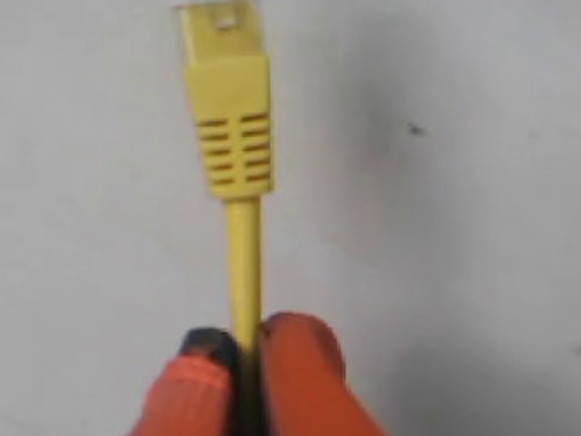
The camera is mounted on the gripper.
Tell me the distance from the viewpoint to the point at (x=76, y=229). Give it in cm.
I'd say 15.6cm.

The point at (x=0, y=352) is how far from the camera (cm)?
Estimated at 16.2cm.

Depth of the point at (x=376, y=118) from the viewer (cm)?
Looks like 15.1cm.

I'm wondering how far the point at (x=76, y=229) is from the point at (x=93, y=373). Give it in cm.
roughly 2.8cm

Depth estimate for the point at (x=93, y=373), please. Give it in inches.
Around 6.4in.

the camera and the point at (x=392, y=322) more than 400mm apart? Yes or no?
no

